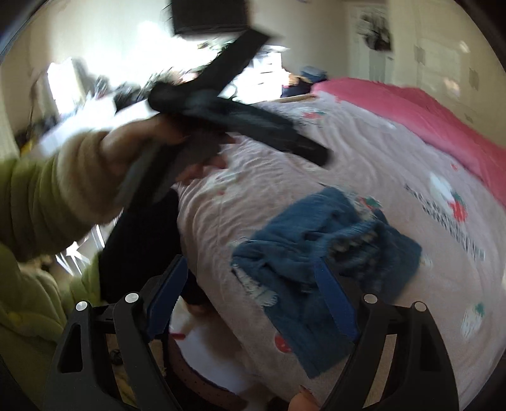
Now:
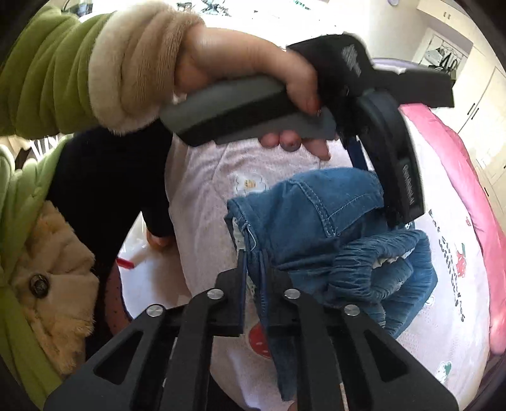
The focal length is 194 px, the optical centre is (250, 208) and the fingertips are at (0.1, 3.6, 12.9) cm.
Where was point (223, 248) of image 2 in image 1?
[239, 293]
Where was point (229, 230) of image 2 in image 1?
[238, 279]
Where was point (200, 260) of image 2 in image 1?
[229, 306]
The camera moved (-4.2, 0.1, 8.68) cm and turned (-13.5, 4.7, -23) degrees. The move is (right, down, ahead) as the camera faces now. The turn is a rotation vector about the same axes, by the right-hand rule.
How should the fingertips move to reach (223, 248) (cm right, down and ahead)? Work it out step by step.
In image 1: (239, 293)
Lens distortion: too large to triangulate
Depth by eye ≈ 16.5 cm
Right of the camera = (x - centre x) · depth / focal length = (223 - 250) · 16.5 / 194 = -2.3 cm
Down from the camera = (y - centre y) · depth / focal length = (248 - 208) · 16.5 / 194 = 3.4 cm
Offset = (right, down, depth) - fingertips = (-2.3, 3.4, 16.5) - (0.1, 3.6, 12.9) = (-2.4, -0.2, 3.6) cm
Is that point where the fingertips would close? no
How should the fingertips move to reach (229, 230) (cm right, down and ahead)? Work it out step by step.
In image 1: (238, 279)
Lens distortion: too large to triangulate
Depth by eye ≈ 16.6 cm
Right of the camera = (x - centre x) · depth / focal length = (229 - 250) · 16.6 / 194 = -1.8 cm
Down from the camera = (y - centre y) · depth / focal length = (230 - 208) · 16.6 / 194 = 1.9 cm
Offset = (right, down, depth) - fingertips = (-1.8, 1.9, 16.6) - (0.1, 3.6, 12.9) = (-1.9, -1.7, 3.7) cm
Is that point where the fingertips would close? no
